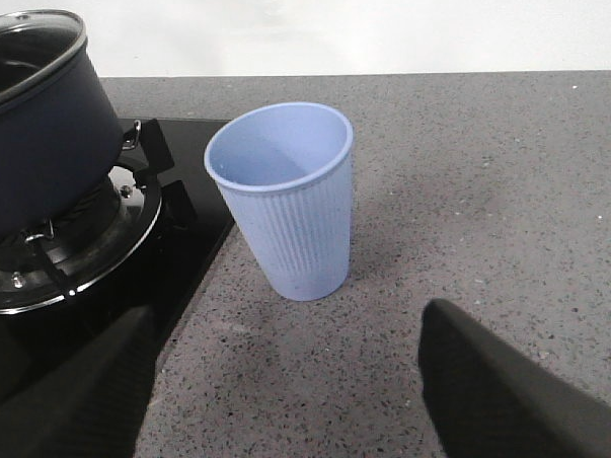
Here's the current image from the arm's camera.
camera depth of the light blue ribbed cup at [287, 199]	245 mm.
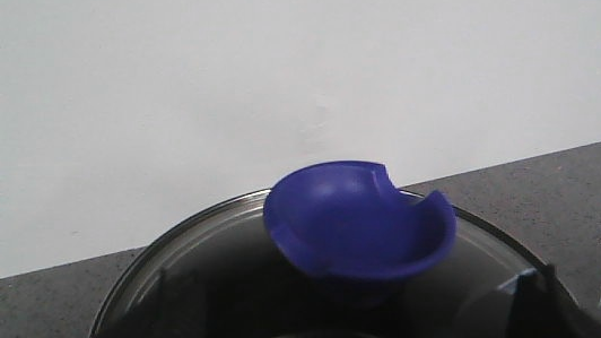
camera depth of the blue bowl-shaped knob at [358, 219]	180 mm.
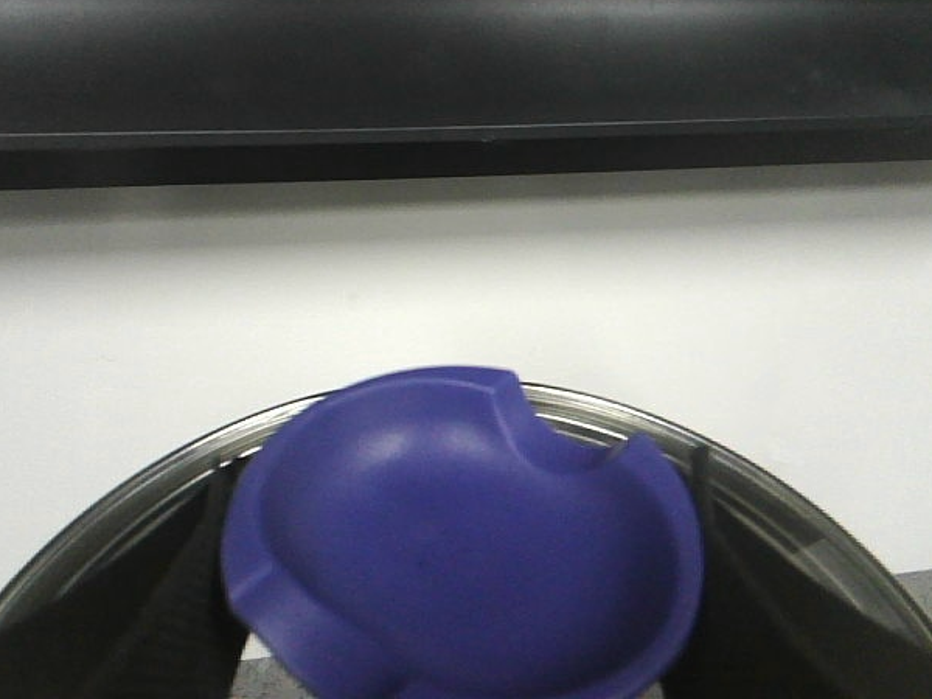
camera depth of the lid knob at [457, 552]	103 mm.
